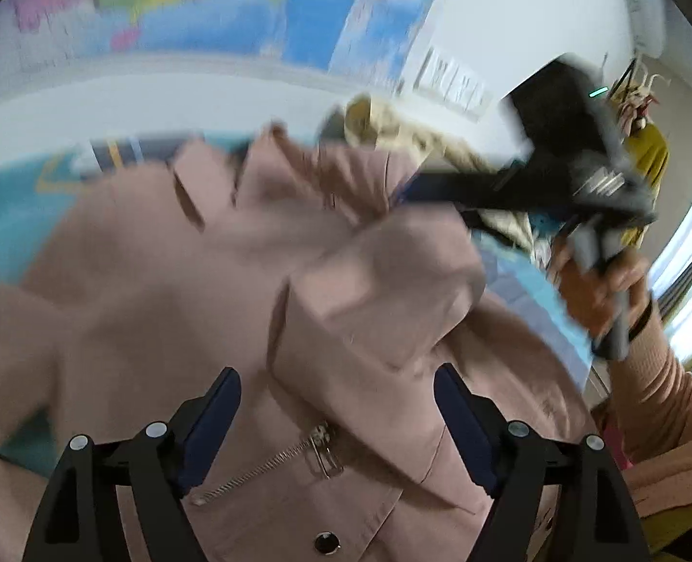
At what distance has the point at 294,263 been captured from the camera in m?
0.248

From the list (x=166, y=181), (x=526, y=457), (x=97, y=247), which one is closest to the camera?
(x=526, y=457)

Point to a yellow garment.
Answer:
(649, 153)

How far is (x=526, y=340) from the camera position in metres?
0.257

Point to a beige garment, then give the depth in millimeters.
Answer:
(383,124), 369 millimeters

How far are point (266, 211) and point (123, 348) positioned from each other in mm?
192

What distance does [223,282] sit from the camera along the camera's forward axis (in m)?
0.209

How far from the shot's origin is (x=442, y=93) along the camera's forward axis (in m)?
0.472

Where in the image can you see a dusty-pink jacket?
(190,273)

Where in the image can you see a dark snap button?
(326, 542)

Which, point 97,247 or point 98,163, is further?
point 98,163

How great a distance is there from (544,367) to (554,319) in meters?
0.182

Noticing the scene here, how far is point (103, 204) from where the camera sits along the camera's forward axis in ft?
0.621

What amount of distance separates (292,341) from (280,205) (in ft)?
0.567

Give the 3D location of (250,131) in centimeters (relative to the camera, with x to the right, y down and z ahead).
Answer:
(-13.0, -20.8, 36.1)

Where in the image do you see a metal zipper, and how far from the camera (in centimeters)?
(277,462), 14.2 centimeters

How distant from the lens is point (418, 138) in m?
0.388

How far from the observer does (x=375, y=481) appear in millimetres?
147

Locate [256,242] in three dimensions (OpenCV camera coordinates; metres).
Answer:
(-0.078, -0.034, 0.252)

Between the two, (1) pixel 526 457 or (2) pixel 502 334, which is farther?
(2) pixel 502 334

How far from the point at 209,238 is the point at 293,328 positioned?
11.6 centimetres

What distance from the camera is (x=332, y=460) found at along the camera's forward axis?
152 millimetres
